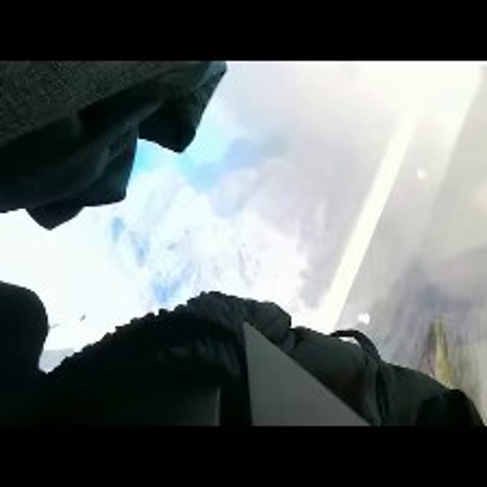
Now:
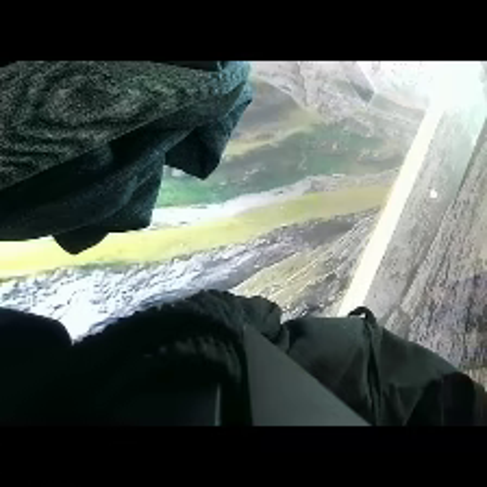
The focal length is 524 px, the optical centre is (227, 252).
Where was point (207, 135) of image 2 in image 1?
[181, 108]
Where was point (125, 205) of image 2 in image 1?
[98, 179]
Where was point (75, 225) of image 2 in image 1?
[48, 198]
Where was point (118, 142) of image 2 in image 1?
[89, 113]
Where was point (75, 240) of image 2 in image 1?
[49, 214]
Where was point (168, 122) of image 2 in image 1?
[139, 93]
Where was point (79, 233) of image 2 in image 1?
[53, 207]
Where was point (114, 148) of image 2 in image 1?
[84, 120]
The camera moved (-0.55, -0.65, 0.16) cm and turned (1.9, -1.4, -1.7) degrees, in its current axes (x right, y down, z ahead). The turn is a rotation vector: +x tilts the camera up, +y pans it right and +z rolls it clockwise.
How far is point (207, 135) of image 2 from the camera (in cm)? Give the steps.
Match in image 1: (181, 108)
Lens distortion: small
Corrected for the turn = (181, 108) rotated by (-1.9, 1.4, 1.7) degrees = (198, 126)
Parallax in x = 198 - 207 = -9 px, too small to triangulate
Depth ≈ 32.8 cm
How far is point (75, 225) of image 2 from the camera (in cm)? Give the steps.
Match in image 1: (48, 198)
Lens distortion: small
Corrected for the turn = (48, 198) rotated by (-1.9, 1.4, 1.7) degrees = (64, 211)
Parallax in y = 211 - 225 = -14 px
Pixels from centre = 211 - 252 = -41 px
Depth = (focal length * move down - pixels from centre * move ahead) / parallax = (524 * (-0.65) - (-41) * 0.16) / (-14) = (-340.6 - (-6.56)) / (-14) = -334.04 / (-14) = 23.9 cm
